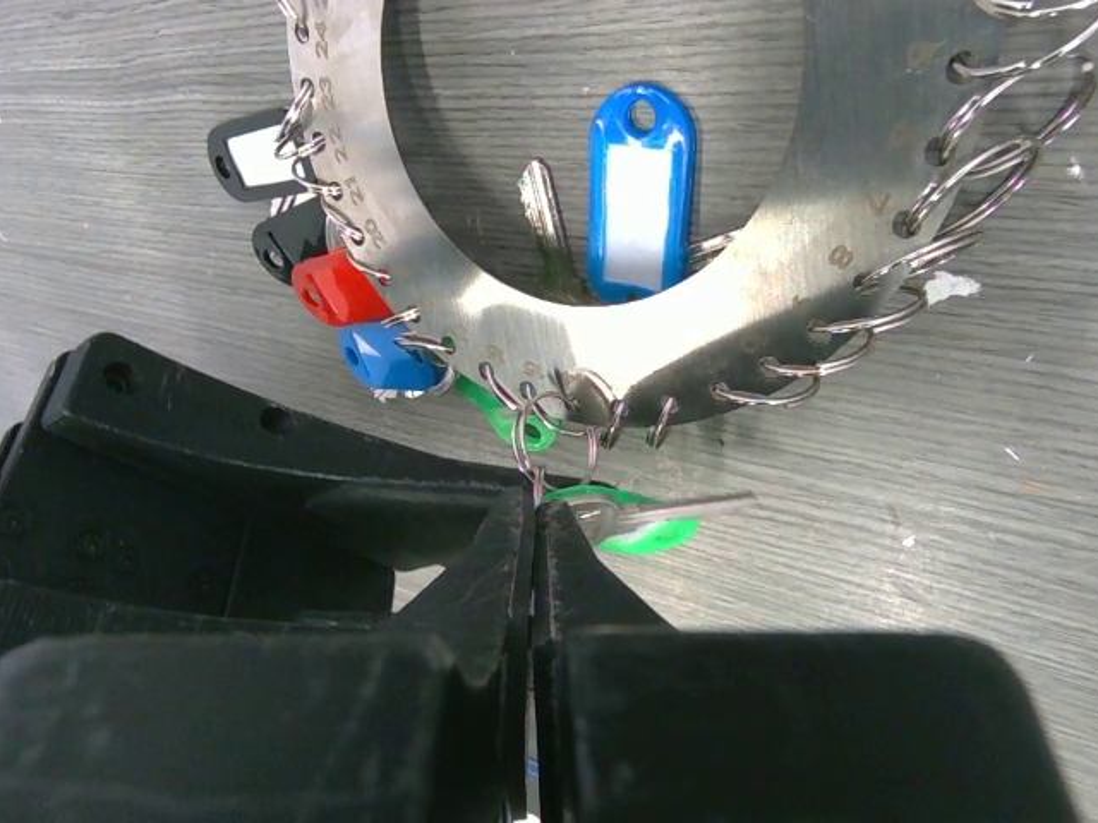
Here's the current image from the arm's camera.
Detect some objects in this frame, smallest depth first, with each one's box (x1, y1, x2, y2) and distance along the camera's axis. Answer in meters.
metal key ring plate: [288, 0, 1002, 425]; 0.112 m
blue key tag: [588, 82, 697, 303]; 0.149 m
silver key: [518, 158, 590, 303]; 0.176 m
red key tag: [292, 249, 393, 327]; 0.199 m
black key tag: [208, 108, 305, 202]; 0.208 m

